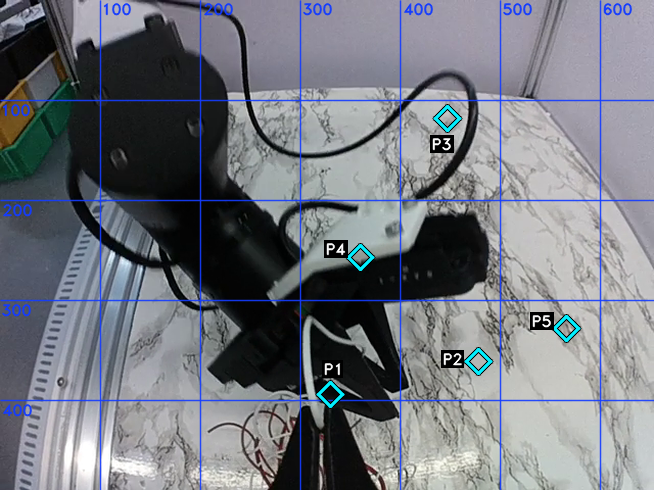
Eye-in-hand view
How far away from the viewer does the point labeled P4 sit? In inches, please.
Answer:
I'd estimate 5.3 inches.
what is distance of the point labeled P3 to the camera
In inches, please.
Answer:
The point labeled P3 sits about 22.3 inches away.
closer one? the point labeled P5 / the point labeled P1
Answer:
The closer one is the point labeled P1.
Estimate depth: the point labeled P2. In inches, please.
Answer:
I'd estimate 12.0 inches.
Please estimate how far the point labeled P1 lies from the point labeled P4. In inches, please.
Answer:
That's roughly 3.9 inches.
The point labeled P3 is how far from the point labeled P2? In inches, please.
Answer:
Close to 16.9 inches.
